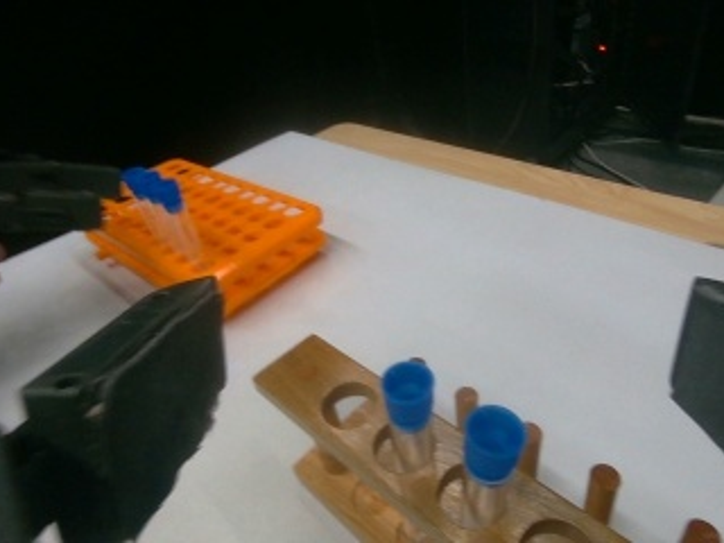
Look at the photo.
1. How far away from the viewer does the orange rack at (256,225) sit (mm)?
399mm.
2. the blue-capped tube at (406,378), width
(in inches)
0.5in.
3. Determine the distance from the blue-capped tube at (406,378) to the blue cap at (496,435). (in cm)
3.3cm.
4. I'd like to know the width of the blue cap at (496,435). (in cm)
1.6cm.
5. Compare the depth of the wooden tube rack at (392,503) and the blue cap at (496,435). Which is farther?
The wooden tube rack.
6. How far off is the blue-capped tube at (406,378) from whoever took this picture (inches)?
6.0in.
